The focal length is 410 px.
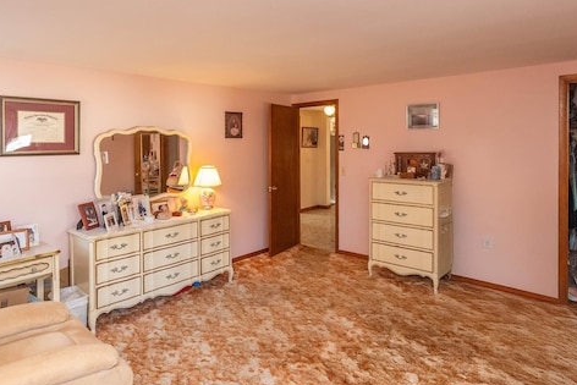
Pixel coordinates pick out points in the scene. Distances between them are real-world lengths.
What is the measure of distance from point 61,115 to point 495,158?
3987 mm

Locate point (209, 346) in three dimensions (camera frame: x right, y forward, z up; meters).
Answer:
(-0.56, 3.00, -1.11)

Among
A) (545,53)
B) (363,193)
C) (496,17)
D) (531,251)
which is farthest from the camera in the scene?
(363,193)

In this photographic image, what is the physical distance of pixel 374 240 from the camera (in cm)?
439

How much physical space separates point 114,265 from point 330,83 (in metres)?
2.92

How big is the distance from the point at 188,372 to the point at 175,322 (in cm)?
84

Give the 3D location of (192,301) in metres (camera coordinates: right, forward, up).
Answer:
(-0.89, 3.89, -1.02)

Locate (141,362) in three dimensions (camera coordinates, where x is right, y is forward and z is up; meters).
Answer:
(-0.98, 2.79, -1.14)

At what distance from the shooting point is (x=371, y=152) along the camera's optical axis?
16.3 ft

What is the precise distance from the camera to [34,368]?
5.38 ft

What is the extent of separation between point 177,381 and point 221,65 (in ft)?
8.26

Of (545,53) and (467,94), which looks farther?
(467,94)

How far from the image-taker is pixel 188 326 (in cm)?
333

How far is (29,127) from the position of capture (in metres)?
3.45

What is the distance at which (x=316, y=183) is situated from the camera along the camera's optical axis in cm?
923

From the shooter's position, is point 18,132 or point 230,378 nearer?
point 230,378

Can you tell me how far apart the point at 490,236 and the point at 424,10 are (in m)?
2.68

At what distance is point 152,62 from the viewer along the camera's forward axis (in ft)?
11.6

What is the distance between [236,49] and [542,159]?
288cm

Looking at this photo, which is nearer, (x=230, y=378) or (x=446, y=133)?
(x=230, y=378)

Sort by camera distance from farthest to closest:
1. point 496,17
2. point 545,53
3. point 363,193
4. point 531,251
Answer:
point 363,193, point 531,251, point 545,53, point 496,17

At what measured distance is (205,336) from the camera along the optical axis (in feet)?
10.3

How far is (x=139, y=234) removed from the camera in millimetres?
3600
